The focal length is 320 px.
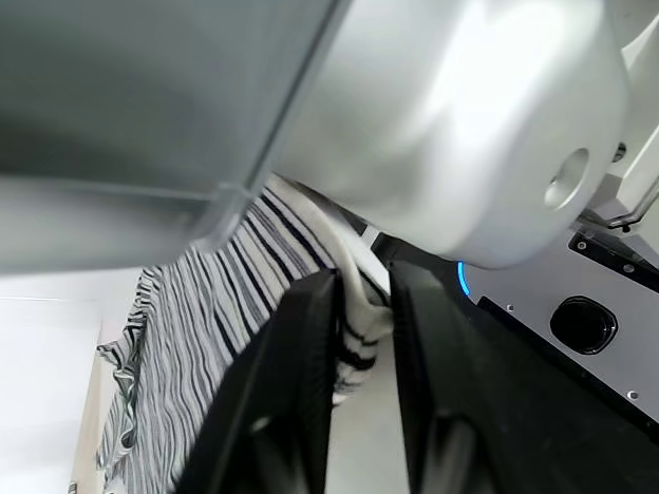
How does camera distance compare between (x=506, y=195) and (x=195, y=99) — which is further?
(x=506, y=195)

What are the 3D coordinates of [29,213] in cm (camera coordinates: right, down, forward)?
(-6.4, -0.7, 7.1)

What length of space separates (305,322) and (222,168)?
47mm

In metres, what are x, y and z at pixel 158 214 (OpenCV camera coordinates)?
(-0.044, -0.008, 0.084)

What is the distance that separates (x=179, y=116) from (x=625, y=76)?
13.9 cm

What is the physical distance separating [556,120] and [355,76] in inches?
2.51

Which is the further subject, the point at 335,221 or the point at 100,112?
the point at 335,221

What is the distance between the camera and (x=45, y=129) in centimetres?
6.6

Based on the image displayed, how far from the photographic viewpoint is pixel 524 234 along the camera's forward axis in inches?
4.59

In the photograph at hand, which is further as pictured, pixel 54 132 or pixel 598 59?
pixel 598 59

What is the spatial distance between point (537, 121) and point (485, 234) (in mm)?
36

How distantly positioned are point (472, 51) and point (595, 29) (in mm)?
35

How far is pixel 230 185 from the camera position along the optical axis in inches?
3.50

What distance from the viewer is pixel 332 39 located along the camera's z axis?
0.078 m

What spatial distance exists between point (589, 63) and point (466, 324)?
0.088 meters

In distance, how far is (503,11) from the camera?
0.284 ft

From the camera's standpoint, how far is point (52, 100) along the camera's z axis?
0.064m

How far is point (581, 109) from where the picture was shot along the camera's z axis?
0.101 m

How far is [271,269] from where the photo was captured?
12.8 centimetres

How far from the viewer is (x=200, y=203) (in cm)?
8.8

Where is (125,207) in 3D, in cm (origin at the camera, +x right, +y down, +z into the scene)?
(-4.9, -0.9, 7.9)
